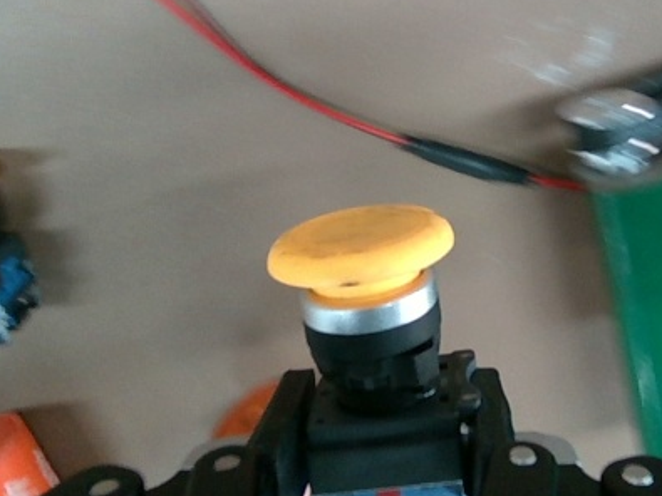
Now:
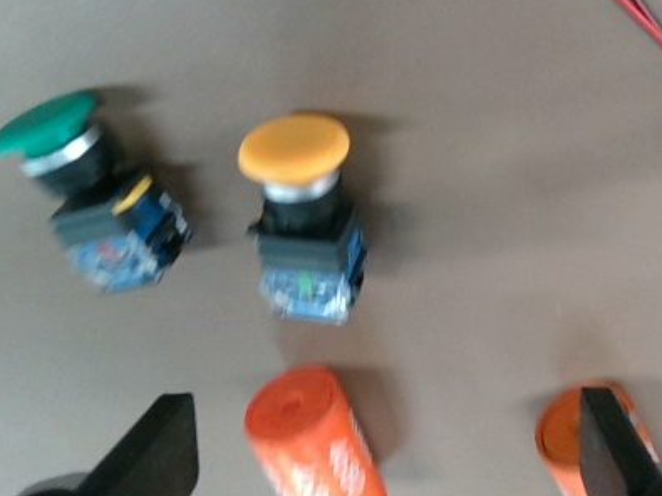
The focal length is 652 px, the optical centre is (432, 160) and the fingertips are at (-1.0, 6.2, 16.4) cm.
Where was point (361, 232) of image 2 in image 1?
[25, 260]
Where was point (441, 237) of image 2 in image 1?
[106, 258]
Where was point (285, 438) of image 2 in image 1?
out of view
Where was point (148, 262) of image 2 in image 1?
out of view
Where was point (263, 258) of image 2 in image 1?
out of view
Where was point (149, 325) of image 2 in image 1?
out of view
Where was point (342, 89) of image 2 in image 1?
out of view
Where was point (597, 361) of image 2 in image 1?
[271, 363]
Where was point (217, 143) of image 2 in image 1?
out of view
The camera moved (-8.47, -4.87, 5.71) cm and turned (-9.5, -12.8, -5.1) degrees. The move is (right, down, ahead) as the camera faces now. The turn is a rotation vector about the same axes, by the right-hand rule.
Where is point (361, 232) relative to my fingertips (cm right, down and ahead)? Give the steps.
Match in image 1: (25, 260)
Lens distortion: small
With the camera's turn undone = (25, 260) rotated by (9.5, 12.8, 5.1) degrees = (206, 120)
Parallax in x = 206 - 361 = -155 px
Pixels from centre = 206 - 432 = -226 px
Depth = (focal length * move right - pixels from centre * move ahead) / parallax = (652 * (-8.47) - (-226) * 5.71) / (-155) = (-5522.44 - (-1290.46)) / (-155) = -4231.98 / (-155) = 27.3 cm
Right of the camera = (x - centre x) * depth / focal length = (361 - 432) * 27.3 / 652 = -3.0 cm
Down from the camera = (y - centre y) * depth / focal length = (232 - 160) * 27.3 / 652 = 3.0 cm
Offset = (right, down, depth) - fingertips = (-3.0, 3.0, 27.3) - (-1.0, 6.2, 16.4) = (-2.0, -3.2, 10.9) cm
Is that point where the fingertips would close? no
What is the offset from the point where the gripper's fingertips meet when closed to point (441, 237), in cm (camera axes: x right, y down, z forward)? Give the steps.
Match in image 1: (106, 258)
Lens distortion: small
With the camera's turn undone = (106, 258) rotated by (9.5, 12.8, 5.1) degrees = (272, 125)
Parallax in x = 272 - 441 = -169 px
Pixels from centre = 272 - 432 = -160 px
Depth = (focal length * move right - pixels from centre * move ahead) / parallax = (652 * (-8.47) - (-160) * 5.71) / (-169) = (-5522.44 - (-913.6)) / (-169) = -4608.84 / (-169) = 27.3 cm
Right of the camera = (x - centre x) * depth / focal length = (441 - 432) * 27.3 / 652 = 0.4 cm
Down from the camera = (y - centre y) * depth / focal length = (237 - 160) * 27.3 / 652 = 3.2 cm
Offset = (right, down, depth) - fingertips = (0.4, 3.2, 27.3) - (-1.0, 6.2, 16.4) = (1.4, -3.0, 10.9) cm
Is that point where the fingertips would close? no
